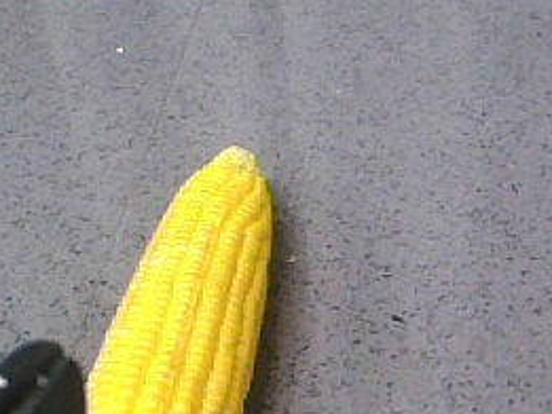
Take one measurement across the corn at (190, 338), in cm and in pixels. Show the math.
True size ~ 4.9 cm
Endpoints: (112, 321), (255, 352)
Size in pixels = sqrt((255 - 112)**2 + (352 - 321)**2) = 146 px
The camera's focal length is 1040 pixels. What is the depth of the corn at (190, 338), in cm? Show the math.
Distance = focal length * true size / size in pixels = 1040 * 4.9 / 146 = 34.9 cm
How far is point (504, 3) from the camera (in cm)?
63.1
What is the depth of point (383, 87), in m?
0.553
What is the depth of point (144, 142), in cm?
51.9
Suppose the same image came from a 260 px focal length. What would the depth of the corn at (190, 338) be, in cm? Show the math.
Distance = focal length * true size / size in pixels = 260 * 4.9 / 146 = 8.7 cm
